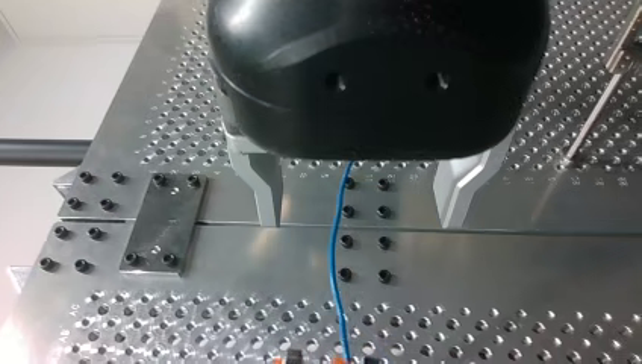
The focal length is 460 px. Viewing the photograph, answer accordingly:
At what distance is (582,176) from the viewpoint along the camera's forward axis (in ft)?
1.33

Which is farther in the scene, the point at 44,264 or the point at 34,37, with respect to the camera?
the point at 34,37

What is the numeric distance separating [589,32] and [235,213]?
0.45 metres

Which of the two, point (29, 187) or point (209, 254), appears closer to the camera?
point (209, 254)

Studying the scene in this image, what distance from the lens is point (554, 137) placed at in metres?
0.43

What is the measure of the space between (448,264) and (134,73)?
1.294 feet

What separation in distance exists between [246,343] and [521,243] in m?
0.23

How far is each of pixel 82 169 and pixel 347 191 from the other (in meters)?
0.25

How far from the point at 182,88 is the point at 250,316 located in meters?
0.27

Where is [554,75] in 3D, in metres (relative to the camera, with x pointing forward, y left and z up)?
(0.484, -0.240, 0.127)

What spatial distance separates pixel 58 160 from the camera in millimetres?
491

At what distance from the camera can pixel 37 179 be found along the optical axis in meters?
1.36

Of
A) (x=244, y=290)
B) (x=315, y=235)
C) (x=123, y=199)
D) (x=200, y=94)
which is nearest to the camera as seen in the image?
(x=244, y=290)

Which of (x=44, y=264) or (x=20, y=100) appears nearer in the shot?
(x=44, y=264)

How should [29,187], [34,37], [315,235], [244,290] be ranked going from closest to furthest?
[244,290], [315,235], [29,187], [34,37]

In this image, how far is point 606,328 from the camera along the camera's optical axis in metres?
0.33

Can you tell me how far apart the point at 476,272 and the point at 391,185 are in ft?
0.34

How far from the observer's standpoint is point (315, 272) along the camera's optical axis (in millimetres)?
361

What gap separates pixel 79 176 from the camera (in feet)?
1.38

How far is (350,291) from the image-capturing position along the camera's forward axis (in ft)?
1.15

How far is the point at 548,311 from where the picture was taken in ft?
1.10

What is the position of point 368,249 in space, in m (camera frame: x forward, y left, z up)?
(0.371, -0.034, -0.043)

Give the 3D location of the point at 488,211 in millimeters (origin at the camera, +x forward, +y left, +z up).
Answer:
(388, -137, -13)
